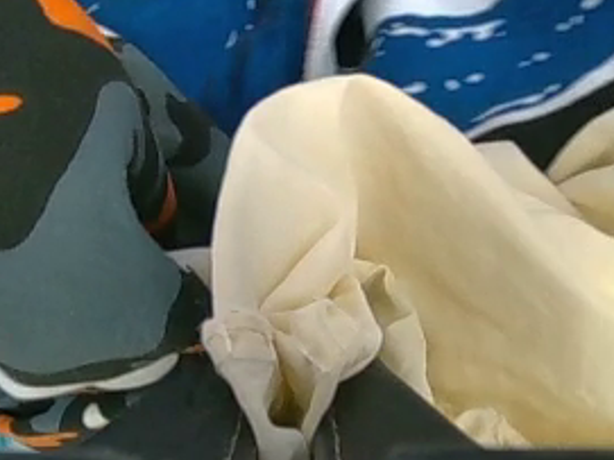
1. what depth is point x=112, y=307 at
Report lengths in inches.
5.2 inches, roughly.
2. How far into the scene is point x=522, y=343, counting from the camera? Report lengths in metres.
Point x=522, y=343 sits about 0.147 metres away.
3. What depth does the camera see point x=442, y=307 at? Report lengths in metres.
The camera is 0.149 metres from point x=442, y=307.
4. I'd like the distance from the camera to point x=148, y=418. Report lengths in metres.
It's 0.090 metres away.
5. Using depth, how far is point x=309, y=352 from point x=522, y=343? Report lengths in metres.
approx 0.054 metres
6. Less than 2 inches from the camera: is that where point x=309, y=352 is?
no
